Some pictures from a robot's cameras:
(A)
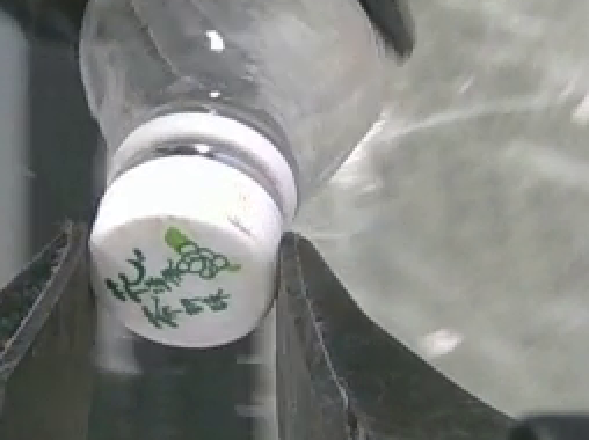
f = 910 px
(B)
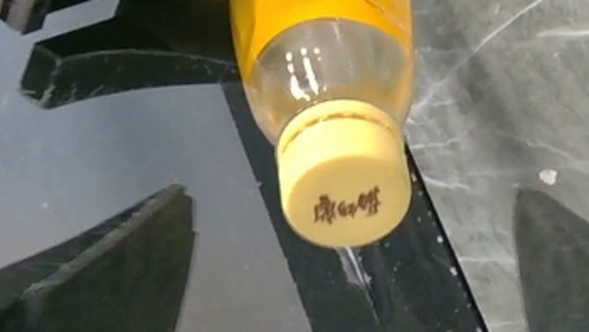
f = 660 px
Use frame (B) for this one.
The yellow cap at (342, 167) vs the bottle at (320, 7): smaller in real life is the yellow cap.
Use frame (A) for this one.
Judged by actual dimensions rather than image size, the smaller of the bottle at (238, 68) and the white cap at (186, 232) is the white cap.
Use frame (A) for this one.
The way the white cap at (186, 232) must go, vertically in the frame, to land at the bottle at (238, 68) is up.
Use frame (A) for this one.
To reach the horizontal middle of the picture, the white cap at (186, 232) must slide right.
